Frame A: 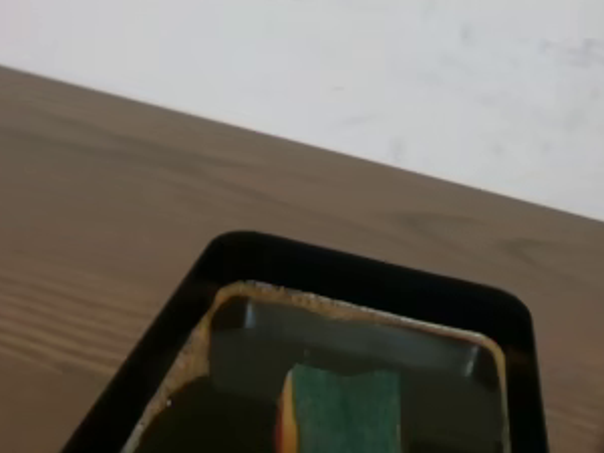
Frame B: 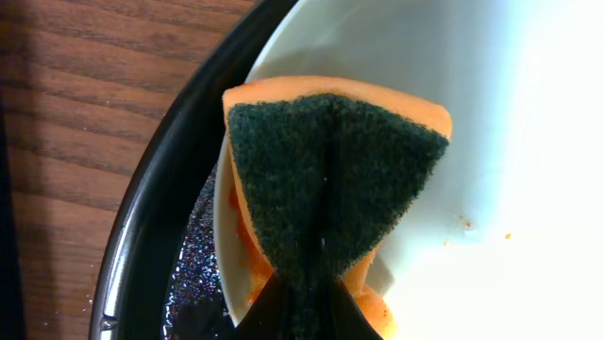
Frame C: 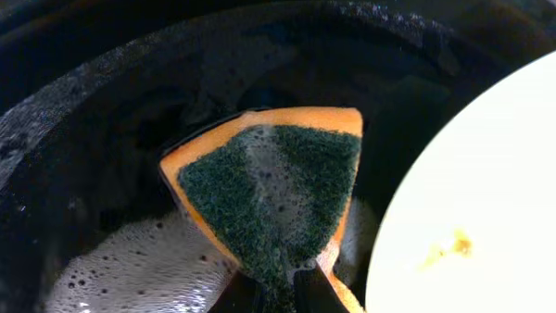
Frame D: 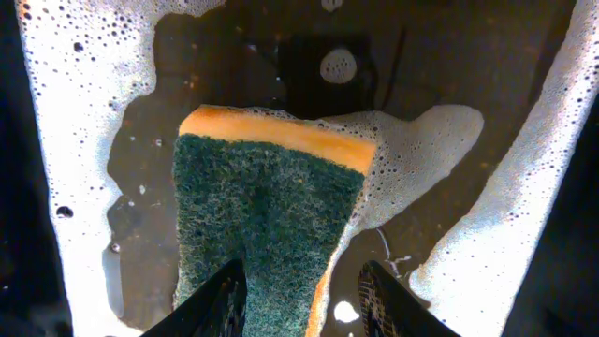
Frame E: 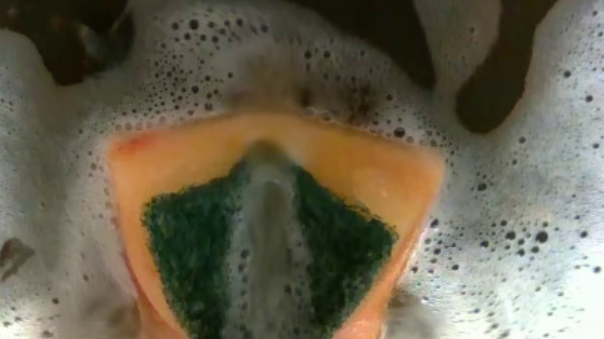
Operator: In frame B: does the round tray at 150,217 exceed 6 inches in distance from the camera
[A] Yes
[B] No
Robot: [B] No
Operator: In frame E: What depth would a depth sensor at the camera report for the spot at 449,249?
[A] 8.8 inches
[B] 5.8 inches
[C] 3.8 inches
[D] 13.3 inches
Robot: [C] 3.8 inches
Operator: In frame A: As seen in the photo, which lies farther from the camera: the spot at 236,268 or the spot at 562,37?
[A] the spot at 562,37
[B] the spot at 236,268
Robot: [A] the spot at 562,37
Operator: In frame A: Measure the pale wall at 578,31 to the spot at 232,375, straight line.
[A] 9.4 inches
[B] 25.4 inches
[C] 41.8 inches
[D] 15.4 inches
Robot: [D] 15.4 inches
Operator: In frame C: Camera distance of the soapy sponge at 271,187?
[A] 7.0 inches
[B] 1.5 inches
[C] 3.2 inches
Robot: [C] 3.2 inches
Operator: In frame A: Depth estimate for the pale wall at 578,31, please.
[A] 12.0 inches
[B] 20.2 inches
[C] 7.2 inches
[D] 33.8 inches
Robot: [B] 20.2 inches
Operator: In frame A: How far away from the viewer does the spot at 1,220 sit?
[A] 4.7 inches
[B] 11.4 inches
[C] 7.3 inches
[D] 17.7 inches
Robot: [D] 17.7 inches
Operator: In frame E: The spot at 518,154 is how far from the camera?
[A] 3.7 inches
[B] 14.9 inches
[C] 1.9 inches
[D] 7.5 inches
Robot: [A] 3.7 inches
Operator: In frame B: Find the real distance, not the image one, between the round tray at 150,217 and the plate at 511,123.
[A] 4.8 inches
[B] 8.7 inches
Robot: [A] 4.8 inches
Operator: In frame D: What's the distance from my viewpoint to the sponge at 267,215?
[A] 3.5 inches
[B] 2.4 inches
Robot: [A] 3.5 inches
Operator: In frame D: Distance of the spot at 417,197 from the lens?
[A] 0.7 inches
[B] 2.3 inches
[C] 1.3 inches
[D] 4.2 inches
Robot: [D] 4.2 inches
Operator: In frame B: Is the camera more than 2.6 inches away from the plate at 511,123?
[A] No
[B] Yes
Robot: [B] Yes
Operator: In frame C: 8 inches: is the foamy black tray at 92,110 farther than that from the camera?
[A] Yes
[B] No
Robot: [B] No
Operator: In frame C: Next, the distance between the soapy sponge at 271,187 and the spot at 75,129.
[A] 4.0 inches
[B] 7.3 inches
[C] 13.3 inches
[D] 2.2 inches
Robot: [D] 2.2 inches
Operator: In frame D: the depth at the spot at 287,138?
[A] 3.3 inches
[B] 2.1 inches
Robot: [A] 3.3 inches
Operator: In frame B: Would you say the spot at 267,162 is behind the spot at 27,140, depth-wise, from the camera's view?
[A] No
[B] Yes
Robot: [A] No
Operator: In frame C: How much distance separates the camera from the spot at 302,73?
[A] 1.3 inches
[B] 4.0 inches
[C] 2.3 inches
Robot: [B] 4.0 inches
